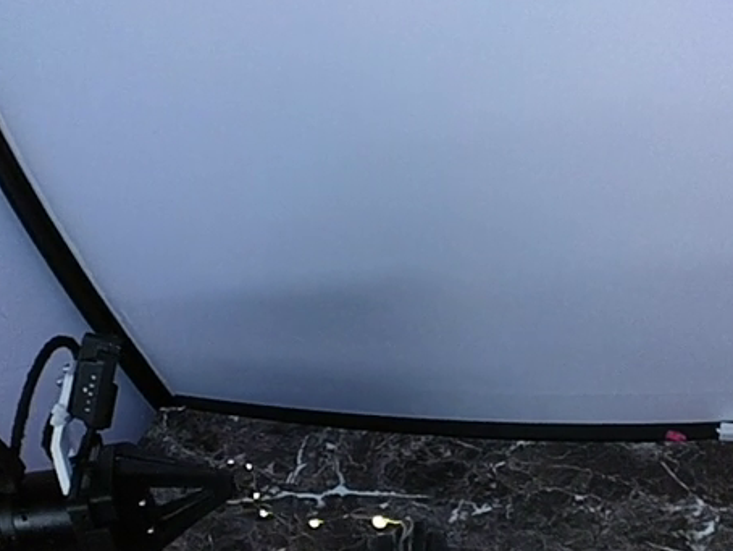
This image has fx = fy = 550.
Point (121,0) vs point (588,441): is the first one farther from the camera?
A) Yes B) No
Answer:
B) No
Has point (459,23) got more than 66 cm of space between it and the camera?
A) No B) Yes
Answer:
A) No
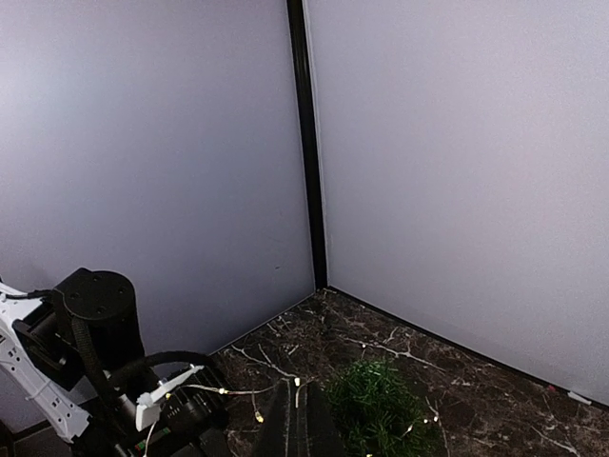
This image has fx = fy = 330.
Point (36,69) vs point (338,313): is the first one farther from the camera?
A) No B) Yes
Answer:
A) No
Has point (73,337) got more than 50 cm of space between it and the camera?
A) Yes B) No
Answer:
B) No
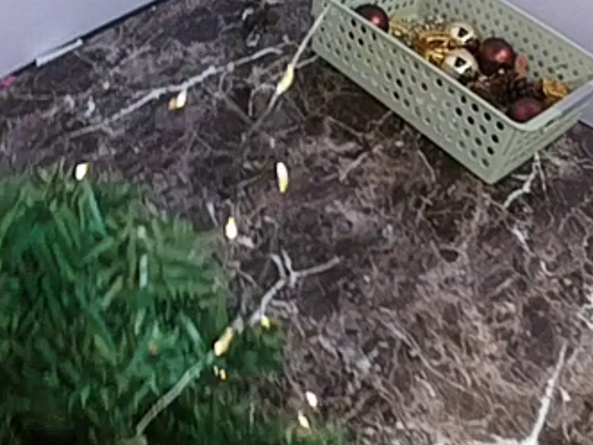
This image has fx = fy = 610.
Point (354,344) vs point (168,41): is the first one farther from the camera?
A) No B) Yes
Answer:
A) No
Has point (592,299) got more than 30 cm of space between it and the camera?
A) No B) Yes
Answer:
B) Yes
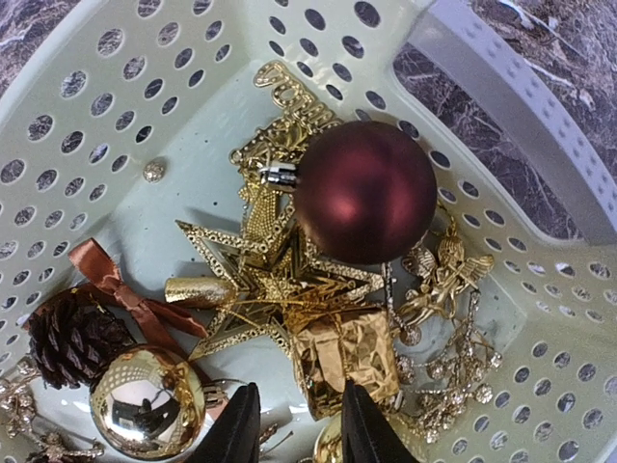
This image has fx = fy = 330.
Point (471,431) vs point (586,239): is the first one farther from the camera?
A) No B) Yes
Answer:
B) Yes
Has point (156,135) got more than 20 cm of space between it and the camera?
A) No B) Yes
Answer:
A) No
